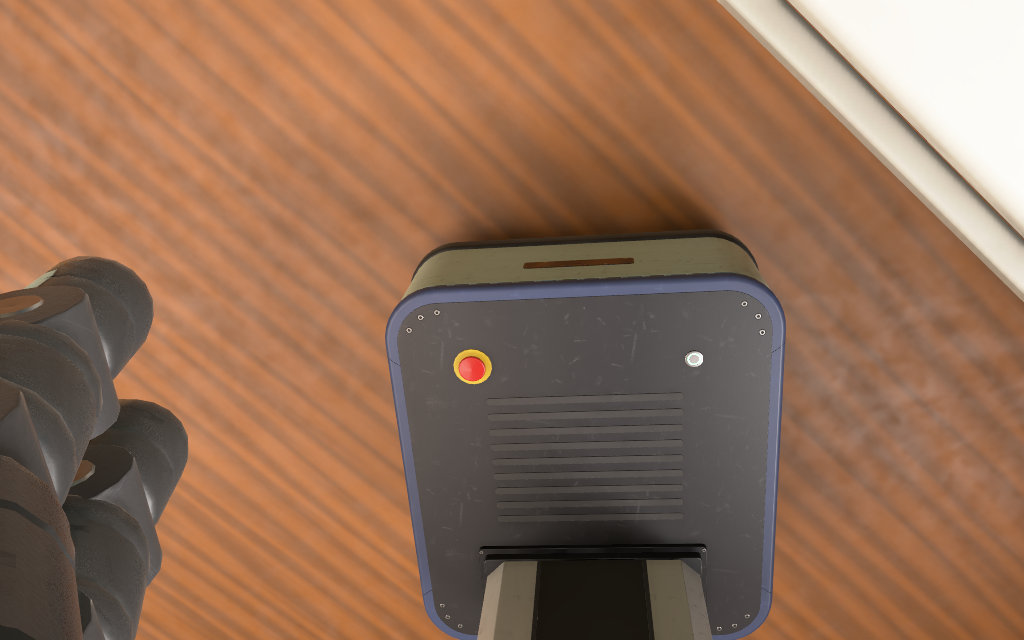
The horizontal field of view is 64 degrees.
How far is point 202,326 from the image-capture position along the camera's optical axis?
4.323 ft

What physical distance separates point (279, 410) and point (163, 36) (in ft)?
1.96

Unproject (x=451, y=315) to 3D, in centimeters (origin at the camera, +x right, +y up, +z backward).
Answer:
(-7.3, 0.5, -99.2)

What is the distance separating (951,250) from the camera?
1.17 m

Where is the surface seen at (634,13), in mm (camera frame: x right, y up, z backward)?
(163, 407, -1088)

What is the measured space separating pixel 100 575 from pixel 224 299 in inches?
49.04

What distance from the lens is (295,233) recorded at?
1.24 m

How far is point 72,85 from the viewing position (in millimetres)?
1187

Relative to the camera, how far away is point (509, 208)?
3.945 feet

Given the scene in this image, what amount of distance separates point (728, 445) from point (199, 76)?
88.7 centimetres

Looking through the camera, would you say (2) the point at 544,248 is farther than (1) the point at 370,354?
No

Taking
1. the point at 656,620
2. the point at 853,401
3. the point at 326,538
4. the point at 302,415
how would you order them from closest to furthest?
the point at 656,620
the point at 853,401
the point at 302,415
the point at 326,538

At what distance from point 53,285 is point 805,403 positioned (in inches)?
50.04

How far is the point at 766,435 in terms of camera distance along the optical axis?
1.02 m

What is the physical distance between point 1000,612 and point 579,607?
86.0cm

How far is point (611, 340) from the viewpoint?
98.7cm

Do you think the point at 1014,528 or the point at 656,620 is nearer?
the point at 656,620

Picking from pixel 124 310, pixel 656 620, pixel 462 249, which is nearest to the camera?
pixel 124 310

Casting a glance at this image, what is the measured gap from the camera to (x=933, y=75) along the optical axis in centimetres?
40.0

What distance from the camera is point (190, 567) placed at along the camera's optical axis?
1508mm

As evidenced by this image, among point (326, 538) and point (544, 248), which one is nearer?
point (544, 248)

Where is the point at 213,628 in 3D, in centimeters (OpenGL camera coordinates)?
(-56.8, -58.7, -156.0)

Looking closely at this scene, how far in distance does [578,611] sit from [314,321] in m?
0.61
